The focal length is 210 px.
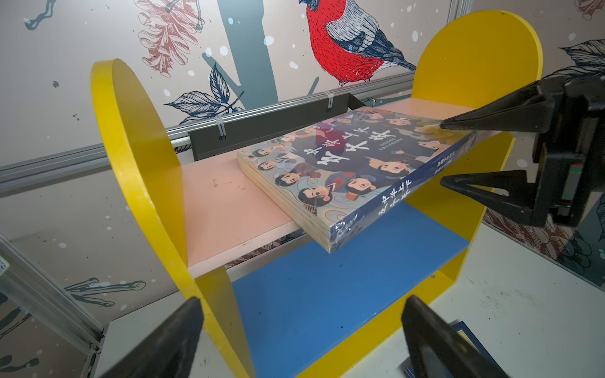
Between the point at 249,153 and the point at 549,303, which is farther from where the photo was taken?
the point at 549,303

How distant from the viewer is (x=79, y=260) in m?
0.50

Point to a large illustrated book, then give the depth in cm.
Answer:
[347,170], 19.6 cm

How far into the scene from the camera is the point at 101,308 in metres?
0.56

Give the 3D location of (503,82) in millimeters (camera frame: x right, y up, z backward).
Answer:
(314, 148, -330)

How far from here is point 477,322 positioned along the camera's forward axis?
1.546 ft

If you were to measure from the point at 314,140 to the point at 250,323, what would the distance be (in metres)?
0.33

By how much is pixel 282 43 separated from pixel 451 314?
2.323 feet

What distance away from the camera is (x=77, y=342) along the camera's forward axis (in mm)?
534

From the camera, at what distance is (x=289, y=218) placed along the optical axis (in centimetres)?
19.2

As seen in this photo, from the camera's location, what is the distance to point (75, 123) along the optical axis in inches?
15.72

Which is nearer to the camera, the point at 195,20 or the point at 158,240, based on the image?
the point at 158,240

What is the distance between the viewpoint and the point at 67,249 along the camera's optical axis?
47.8 cm

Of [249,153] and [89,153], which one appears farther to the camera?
[89,153]

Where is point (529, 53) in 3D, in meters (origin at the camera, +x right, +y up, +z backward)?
(0.318, 0.171, -0.295)

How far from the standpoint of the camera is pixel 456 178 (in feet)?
0.81

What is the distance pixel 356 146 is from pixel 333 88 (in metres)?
0.42

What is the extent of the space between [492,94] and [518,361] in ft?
1.55
